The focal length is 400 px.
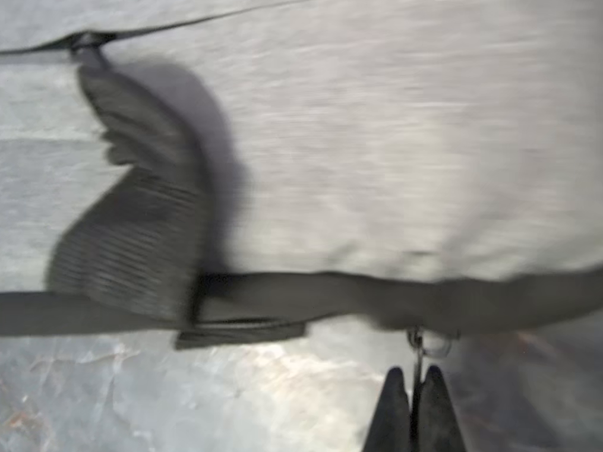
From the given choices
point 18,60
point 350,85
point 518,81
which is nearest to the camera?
point 518,81

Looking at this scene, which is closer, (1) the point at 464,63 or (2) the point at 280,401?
(1) the point at 464,63

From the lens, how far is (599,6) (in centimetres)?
7.1

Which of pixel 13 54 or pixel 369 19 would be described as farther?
pixel 13 54

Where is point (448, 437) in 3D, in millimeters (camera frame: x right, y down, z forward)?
(27, 36, 73)

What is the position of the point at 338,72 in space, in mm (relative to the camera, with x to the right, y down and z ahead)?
(9, -36, 97)

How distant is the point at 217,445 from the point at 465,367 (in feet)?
0.270

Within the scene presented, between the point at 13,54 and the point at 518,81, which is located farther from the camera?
the point at 13,54

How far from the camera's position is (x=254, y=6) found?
4.41 inches

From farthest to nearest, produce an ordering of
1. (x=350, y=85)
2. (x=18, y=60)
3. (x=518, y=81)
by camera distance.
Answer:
(x=18, y=60)
(x=350, y=85)
(x=518, y=81)

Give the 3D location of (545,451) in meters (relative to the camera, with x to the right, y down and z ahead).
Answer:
(0.059, 0.051, 0.091)

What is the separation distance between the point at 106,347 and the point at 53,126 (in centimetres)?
7.5

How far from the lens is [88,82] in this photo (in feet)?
0.440

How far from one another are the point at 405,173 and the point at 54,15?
0.439ft

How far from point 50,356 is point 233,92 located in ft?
0.423

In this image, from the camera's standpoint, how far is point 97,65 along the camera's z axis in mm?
138

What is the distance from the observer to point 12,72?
0.154 m

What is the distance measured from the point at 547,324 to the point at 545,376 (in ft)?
0.039

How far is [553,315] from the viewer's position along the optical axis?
3.58 inches

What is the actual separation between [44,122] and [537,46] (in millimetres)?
158

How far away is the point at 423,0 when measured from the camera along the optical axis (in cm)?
8.4

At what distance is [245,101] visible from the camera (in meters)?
0.113

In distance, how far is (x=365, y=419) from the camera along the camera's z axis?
0.383 feet
